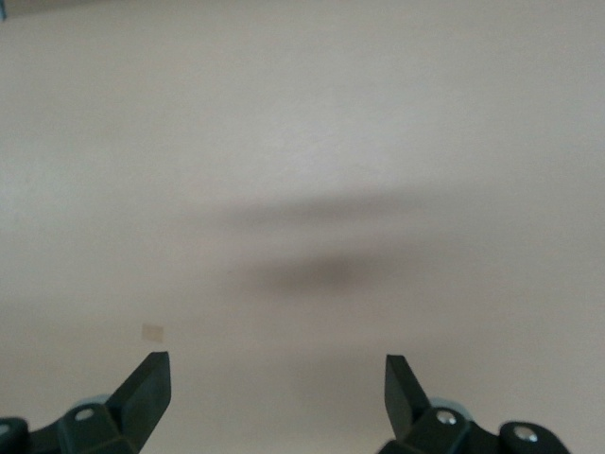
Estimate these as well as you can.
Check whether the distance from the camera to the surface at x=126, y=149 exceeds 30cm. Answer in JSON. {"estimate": true}
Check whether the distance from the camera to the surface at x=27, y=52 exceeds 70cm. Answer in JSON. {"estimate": false}
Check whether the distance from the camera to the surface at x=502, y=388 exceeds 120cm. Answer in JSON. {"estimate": false}
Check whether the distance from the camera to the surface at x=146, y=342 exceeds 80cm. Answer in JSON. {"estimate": false}
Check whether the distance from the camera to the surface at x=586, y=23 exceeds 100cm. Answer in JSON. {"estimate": false}
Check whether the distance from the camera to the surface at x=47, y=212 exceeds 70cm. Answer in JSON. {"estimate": false}
